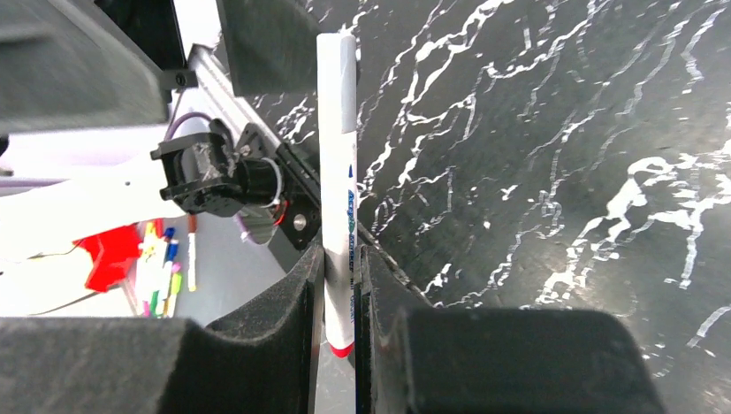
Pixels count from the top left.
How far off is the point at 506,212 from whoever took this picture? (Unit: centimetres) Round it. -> 33 cm
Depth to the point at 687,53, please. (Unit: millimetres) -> 255 mm
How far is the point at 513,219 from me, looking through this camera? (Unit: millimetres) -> 327 mm
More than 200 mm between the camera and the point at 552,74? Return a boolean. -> true
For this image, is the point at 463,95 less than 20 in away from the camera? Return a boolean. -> true
